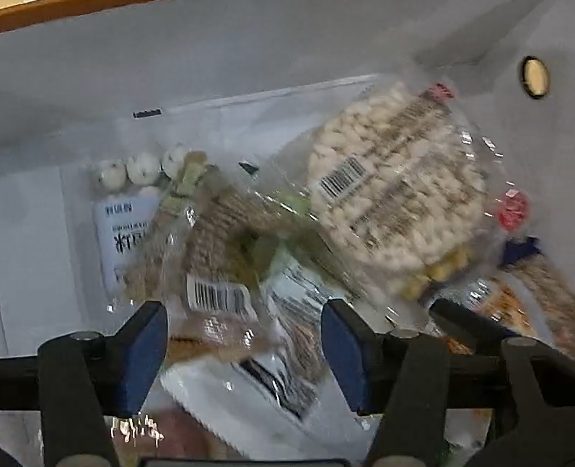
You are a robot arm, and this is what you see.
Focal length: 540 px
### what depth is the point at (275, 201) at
22.1 cm.

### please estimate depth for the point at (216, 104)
26.1 cm.

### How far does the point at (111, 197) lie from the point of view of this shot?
24.5 cm.

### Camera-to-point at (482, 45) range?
27.0 cm.

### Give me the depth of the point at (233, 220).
21.1 cm.

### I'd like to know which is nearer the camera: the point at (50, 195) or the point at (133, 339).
The point at (133, 339).

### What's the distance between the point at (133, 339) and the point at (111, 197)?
14.7 cm.

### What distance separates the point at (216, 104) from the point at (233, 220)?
7.9 cm.

